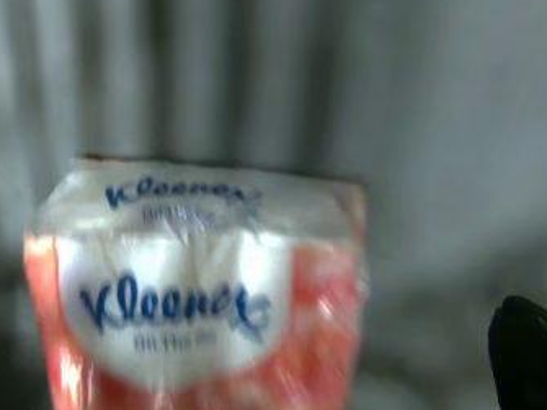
The left/right displacement of the packet at 198,268 relative to the tool tip is 4 mm left.
In the wrist camera frame, the gripper points at the packet at 198,268 by going up.
